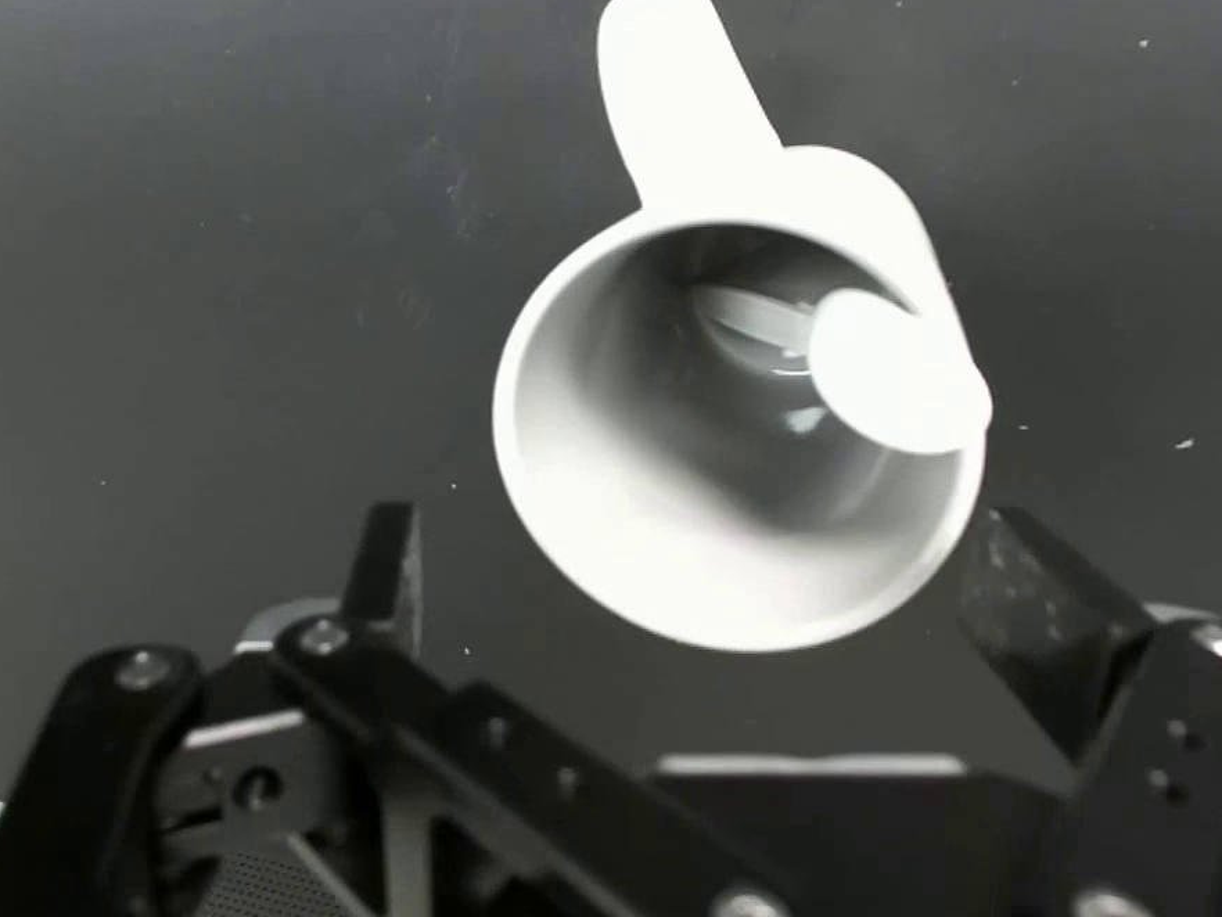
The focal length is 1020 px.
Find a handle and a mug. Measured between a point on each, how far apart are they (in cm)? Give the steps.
Handle: pixel (696, 132), depth ≈ 19.0 cm
Mug: pixel (744, 406), depth ≈ 29.4 cm
Gap across the image ≈ 6.0 cm
Depth gap = 29.4 - 19.0 = 10.4 cm
Distance = sqrt(gap across the image^2 + depth gap^2) = sqrt(6.0^2 + 10.4^2) = 12.0 cm
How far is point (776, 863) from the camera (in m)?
0.08
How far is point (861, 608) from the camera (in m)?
0.18
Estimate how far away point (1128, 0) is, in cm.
24.0
